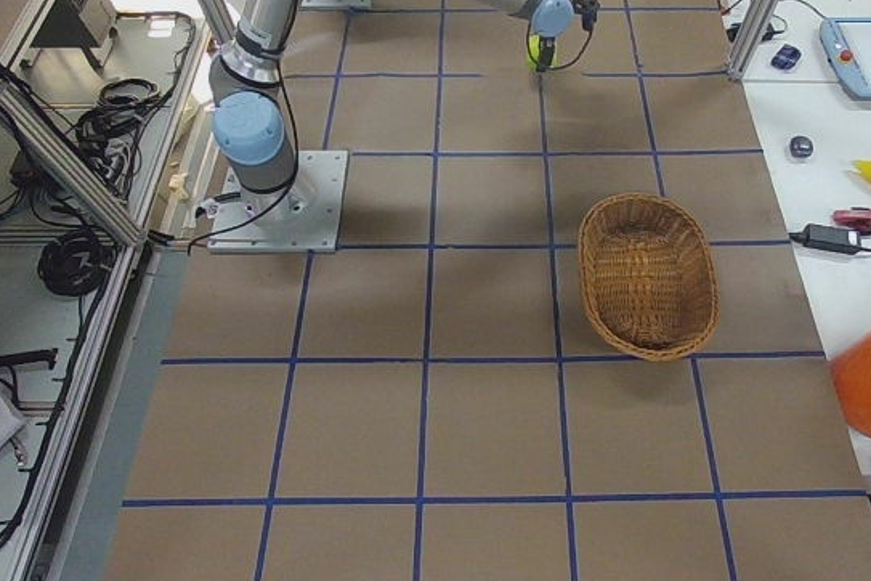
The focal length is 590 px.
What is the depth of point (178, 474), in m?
0.965
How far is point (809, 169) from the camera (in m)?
1.368
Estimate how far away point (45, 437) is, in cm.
164.6
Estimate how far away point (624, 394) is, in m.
1.029
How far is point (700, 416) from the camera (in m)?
1.006
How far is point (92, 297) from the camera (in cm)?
186.1
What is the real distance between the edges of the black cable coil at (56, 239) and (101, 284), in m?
0.233
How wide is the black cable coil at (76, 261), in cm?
22.2
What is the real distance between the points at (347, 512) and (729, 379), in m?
0.680
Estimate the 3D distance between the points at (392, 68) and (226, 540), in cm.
106.2
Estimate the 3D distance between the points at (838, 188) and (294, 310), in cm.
121.0
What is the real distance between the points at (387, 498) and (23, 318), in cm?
158.1
